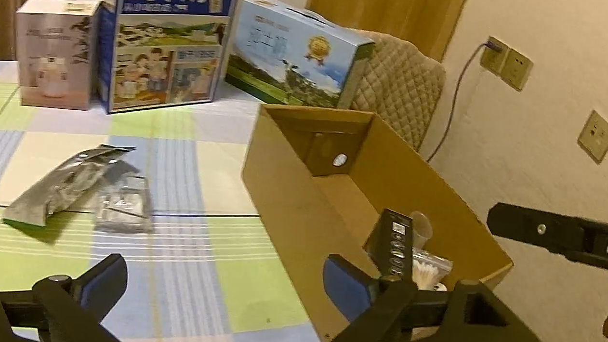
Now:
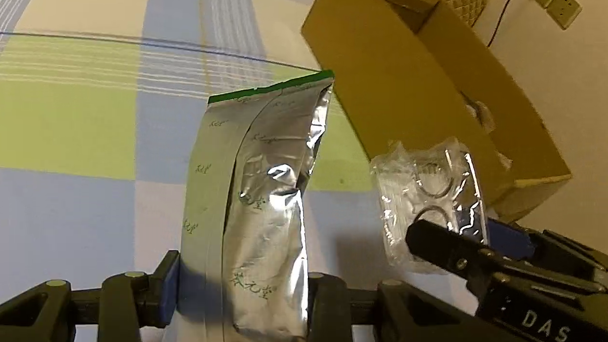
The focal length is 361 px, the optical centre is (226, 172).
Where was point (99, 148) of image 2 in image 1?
hidden
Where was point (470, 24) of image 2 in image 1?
[431, 111]
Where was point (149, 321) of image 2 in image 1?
on the gripper
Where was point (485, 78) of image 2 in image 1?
[421, 185]
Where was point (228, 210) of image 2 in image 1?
out of view
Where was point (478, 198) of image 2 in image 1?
out of view
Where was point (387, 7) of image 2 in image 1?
[296, 157]
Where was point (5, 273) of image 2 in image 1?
out of view
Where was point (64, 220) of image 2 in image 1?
out of view
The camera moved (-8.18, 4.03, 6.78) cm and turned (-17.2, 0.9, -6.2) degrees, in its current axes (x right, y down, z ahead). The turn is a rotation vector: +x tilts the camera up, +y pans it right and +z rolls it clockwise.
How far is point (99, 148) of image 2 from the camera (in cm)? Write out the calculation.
Same point in image 1: hidden, so can't triangulate
Depth ≈ 27.6 cm
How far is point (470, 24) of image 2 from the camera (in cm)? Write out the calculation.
Same point in image 1: (431, 111)
Lens distortion: too large to triangulate
Depth ≈ 82.9 cm
